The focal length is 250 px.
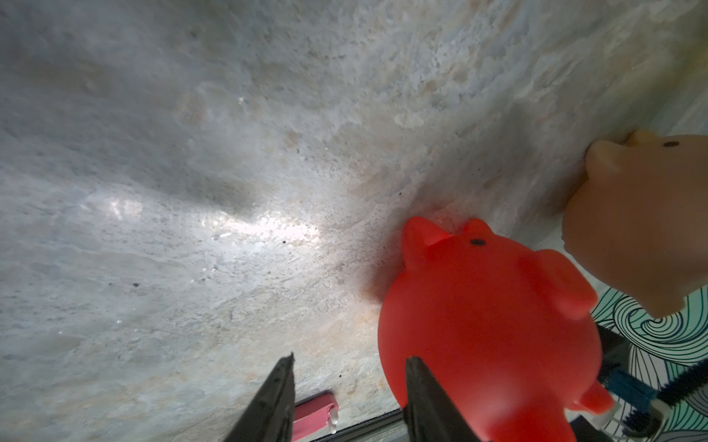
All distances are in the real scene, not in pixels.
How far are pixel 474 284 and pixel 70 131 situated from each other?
0.511ft

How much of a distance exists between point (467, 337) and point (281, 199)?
10.1cm

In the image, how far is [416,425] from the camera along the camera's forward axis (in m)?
0.08

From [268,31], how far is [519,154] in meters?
0.17

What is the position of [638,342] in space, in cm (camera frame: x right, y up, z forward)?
(68.5, -25.8, 58.2)

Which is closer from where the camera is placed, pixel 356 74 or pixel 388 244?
pixel 356 74

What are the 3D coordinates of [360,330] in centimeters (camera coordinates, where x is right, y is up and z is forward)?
(1.0, -8.1, 20.4)

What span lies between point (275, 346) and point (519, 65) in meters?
0.21

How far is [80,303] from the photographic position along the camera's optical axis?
0.10 metres

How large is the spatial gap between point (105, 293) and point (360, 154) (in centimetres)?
12.2

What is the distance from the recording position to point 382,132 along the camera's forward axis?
0.11m

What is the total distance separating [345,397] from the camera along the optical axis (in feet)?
0.89

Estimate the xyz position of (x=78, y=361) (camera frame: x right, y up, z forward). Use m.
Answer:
(-0.124, -0.058, 0.114)

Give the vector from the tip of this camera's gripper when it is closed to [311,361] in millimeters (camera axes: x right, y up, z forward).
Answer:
(-30, -52, 104)

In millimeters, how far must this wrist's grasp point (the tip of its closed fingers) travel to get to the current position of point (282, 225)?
64

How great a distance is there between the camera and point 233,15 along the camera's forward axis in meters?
0.07

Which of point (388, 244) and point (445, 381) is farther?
point (388, 244)

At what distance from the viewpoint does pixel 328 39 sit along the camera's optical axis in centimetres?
8.6

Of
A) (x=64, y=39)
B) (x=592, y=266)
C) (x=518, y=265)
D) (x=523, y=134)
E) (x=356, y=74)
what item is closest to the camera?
(x=64, y=39)

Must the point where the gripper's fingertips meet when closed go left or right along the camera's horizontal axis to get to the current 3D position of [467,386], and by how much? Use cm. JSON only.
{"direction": "right", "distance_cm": 5.1}

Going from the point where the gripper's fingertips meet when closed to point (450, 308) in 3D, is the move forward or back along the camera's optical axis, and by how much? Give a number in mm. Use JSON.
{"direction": "forward", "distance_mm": 21}

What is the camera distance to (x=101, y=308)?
105 mm

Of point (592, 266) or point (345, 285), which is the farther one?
point (592, 266)

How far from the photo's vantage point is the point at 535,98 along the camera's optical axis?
0.14 m

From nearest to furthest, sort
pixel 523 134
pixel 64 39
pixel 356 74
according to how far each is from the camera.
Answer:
pixel 64 39 < pixel 356 74 < pixel 523 134

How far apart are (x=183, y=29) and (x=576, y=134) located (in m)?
0.24

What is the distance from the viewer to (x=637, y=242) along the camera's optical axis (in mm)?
171
